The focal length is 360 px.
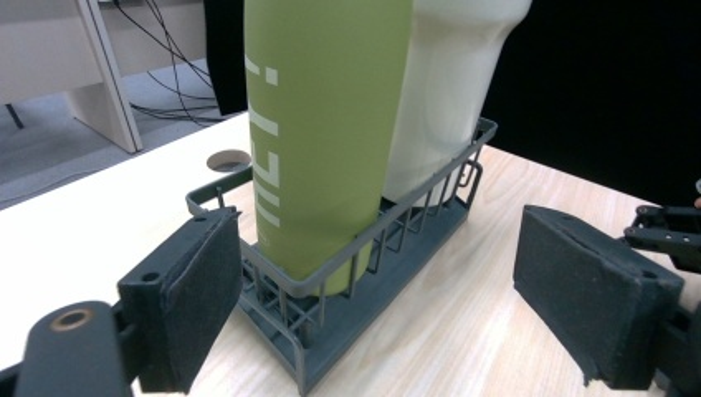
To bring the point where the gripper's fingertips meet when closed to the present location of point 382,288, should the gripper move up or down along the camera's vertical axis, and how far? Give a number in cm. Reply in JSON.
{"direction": "down", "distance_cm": 5.9}

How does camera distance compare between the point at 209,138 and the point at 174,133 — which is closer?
the point at 209,138

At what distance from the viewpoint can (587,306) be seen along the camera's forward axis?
7.1 centimetres

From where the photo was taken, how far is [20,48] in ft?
3.796

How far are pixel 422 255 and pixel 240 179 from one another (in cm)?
16.0

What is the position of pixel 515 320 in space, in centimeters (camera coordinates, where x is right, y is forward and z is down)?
(12.5, 27.1, 9.2)

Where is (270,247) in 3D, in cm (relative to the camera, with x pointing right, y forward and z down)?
(-4.3, 19.3, 2.6)

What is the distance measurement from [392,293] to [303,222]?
0.401 feet

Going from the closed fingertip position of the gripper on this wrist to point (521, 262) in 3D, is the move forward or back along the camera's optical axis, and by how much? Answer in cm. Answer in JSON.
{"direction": "back", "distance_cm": 2.0}

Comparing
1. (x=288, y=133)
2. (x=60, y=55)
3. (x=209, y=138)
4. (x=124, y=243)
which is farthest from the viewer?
(x=60, y=55)

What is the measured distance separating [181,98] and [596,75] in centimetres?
193.4

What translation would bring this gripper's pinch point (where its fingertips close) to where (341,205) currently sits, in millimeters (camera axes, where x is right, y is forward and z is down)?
(-14, 56, -4)

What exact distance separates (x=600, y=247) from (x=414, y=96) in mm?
178

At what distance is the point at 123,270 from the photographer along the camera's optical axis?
0.280 metres

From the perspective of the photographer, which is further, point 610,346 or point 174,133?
point 174,133

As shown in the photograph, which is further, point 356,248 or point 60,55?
point 60,55

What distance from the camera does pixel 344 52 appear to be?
0.423 feet

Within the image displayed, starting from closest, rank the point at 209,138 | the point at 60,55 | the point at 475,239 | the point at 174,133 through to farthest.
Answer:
the point at 475,239 < the point at 209,138 < the point at 60,55 < the point at 174,133

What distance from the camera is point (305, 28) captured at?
4.88 inches

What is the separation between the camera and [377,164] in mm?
168

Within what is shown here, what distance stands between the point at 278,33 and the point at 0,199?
165.8 centimetres

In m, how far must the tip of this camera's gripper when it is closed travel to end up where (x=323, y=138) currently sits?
0.050

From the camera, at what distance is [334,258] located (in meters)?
0.169

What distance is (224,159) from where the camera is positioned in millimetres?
429

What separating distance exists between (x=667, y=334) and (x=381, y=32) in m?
0.117

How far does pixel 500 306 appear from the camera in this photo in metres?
0.279

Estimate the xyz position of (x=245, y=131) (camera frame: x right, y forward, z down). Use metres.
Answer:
(-0.139, 0.476, -0.089)
